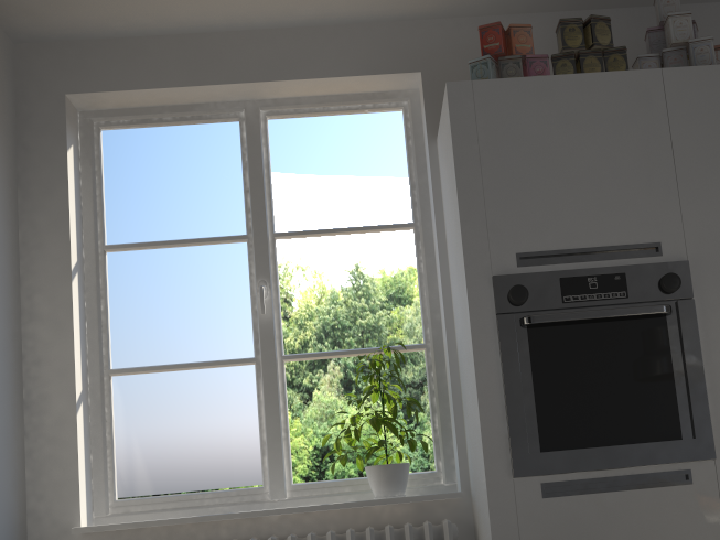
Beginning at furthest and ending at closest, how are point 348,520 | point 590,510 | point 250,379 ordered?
point 250,379
point 348,520
point 590,510

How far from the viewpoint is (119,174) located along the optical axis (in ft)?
12.4

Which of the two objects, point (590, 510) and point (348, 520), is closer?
point (590, 510)

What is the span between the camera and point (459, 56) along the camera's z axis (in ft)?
12.0

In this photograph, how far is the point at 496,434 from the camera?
9.30 feet

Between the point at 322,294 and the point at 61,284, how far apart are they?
29.0 feet

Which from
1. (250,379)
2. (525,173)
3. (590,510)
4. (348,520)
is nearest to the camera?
(590,510)

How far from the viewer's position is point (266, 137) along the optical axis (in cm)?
379

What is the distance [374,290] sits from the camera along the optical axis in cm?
1253

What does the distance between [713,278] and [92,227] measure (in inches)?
87.1

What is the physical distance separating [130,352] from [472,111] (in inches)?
60.2

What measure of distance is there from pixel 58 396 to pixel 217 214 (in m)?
0.88

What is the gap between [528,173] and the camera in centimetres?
302

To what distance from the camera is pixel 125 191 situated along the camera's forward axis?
148 inches

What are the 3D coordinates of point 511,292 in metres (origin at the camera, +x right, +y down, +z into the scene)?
(0.45, 0.07, 2.89)

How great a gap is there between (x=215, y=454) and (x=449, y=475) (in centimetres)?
85

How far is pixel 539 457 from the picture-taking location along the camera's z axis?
280 cm

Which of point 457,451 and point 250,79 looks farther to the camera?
point 250,79

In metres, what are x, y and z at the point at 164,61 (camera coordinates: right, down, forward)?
(-0.70, -0.75, 3.68)

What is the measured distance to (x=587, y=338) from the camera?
9.51 feet

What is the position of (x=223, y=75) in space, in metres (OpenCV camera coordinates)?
(-0.49, -0.70, 3.67)

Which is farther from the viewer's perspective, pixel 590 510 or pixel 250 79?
pixel 250 79

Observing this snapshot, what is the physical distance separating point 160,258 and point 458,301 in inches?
46.2
